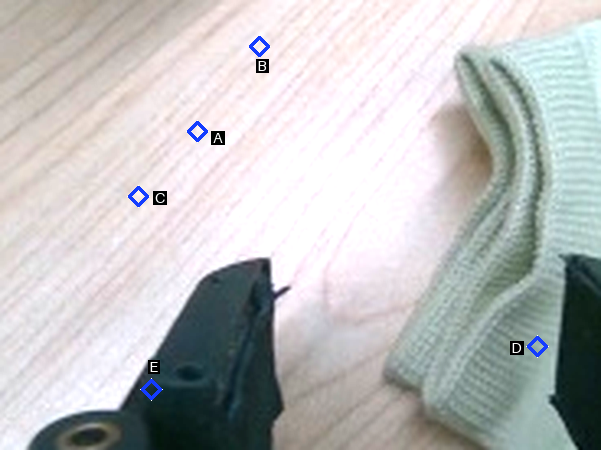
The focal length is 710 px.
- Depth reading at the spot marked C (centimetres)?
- Around 13.4 centimeters.
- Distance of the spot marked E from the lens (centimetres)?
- Around 7.0 centimeters.
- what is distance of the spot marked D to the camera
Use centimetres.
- Around 10.3 centimeters.
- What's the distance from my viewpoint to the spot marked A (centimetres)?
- Around 13.8 centimeters.
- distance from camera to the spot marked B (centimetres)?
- Around 14.4 centimeters.
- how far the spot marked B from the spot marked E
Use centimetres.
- Around 9.0 centimeters.
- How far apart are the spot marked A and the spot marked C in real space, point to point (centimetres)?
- Around 1.7 centimeters.
